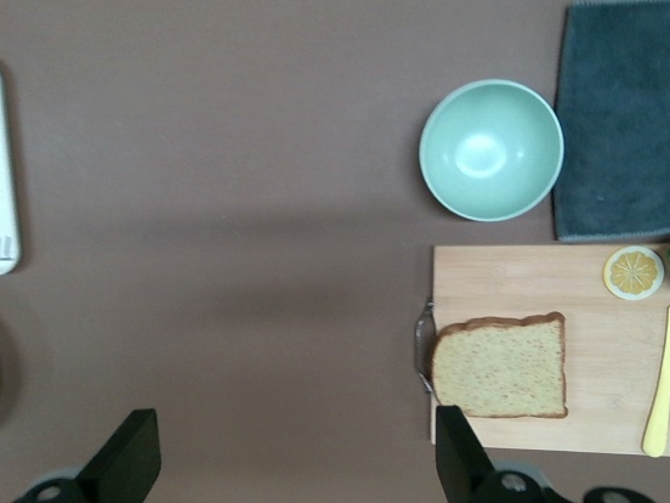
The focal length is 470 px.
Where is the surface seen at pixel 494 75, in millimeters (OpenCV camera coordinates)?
(166, -182, 484)

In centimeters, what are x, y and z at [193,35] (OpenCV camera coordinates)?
(-15.6, -23.7, 50.8)

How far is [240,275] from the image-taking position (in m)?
0.553

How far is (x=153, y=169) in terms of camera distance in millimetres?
541

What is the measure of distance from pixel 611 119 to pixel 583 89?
0.043m

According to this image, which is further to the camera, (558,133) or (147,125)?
(147,125)

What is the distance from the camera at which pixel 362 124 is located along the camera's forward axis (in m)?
0.507

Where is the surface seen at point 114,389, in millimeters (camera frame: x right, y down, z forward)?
(-283, 177, 600)

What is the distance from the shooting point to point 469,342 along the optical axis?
512 millimetres

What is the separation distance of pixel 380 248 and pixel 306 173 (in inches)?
4.65

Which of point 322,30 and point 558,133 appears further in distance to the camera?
point 322,30

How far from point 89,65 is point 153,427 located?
0.519 metres

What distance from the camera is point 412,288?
535 mm

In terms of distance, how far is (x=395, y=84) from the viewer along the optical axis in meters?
0.496

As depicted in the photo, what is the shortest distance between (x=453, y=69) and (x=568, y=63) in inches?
4.46

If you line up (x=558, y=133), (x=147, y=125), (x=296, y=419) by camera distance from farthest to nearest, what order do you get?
(x=296, y=419)
(x=147, y=125)
(x=558, y=133)

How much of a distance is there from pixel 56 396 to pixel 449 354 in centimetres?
50.8

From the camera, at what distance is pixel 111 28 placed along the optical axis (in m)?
0.516

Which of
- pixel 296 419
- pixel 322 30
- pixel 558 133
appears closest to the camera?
pixel 558 133

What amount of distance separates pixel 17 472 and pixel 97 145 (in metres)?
0.468

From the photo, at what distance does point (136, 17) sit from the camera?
51.1cm

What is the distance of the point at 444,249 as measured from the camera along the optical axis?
0.515 meters

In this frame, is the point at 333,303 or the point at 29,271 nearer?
the point at 333,303
